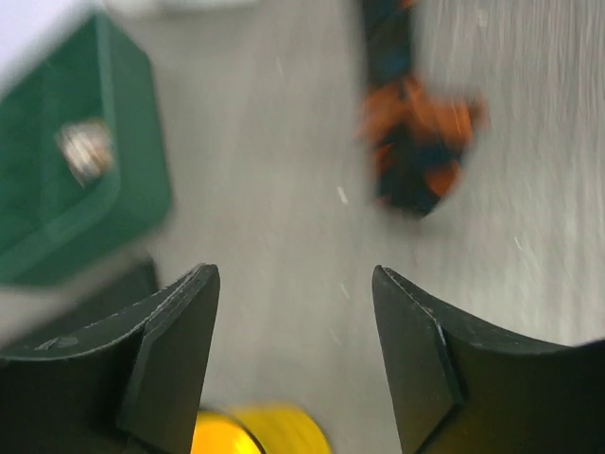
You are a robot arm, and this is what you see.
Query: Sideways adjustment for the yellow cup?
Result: 1.7 centimetres left
